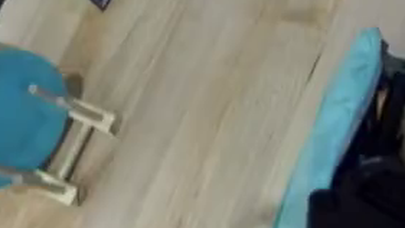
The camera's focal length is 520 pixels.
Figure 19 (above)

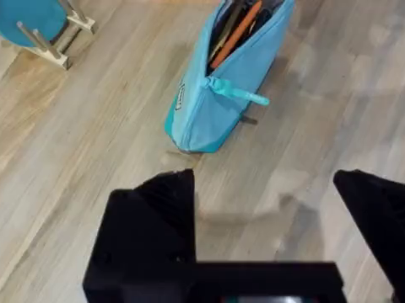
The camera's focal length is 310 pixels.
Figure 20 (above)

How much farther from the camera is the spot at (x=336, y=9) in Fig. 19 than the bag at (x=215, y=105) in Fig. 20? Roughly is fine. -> 11 centimeters.
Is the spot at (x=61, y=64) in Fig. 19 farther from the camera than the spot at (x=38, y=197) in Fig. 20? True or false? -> True.
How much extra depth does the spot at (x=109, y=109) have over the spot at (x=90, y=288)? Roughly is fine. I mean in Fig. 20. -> Approximately 33 centimeters.
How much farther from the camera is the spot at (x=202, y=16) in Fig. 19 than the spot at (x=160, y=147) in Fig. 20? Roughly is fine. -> 8 centimeters.
